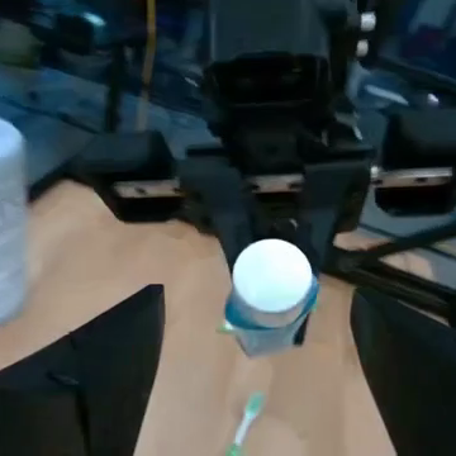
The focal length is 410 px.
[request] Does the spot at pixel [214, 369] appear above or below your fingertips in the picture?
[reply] Below
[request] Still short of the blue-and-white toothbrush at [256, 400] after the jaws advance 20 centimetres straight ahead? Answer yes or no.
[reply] Yes
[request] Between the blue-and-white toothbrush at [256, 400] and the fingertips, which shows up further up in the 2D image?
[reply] The fingertips
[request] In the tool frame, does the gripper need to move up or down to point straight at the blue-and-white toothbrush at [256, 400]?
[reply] Down
